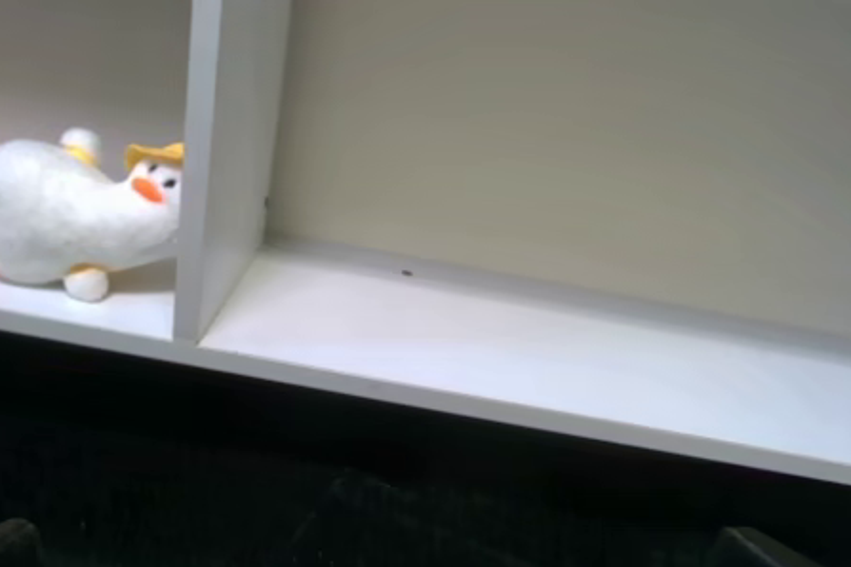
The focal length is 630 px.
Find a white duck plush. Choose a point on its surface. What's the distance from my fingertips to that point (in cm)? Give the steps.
Where the fingertips would meet: pixel (343, 539), depth ≈ 9.9 cm
White duck plush: pixel (67, 227), depth ≈ 31.5 cm
Ahead = object depth − fingertip depth = 31.5 − 9.9 = 21.6 cm
Right of the fingertips ≈ -13.9 cm
Down from the fingertips ≈ -9.2 cm
Total distance = √(ahead² + right² + down²) = √(21.6² + (-13.9)² + (-9.2)²) = 27.3 cm
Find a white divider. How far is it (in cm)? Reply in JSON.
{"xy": [237, 63], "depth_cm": 28.9}
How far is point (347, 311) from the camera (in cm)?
38.2
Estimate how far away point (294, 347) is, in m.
0.328
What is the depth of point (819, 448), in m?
0.330
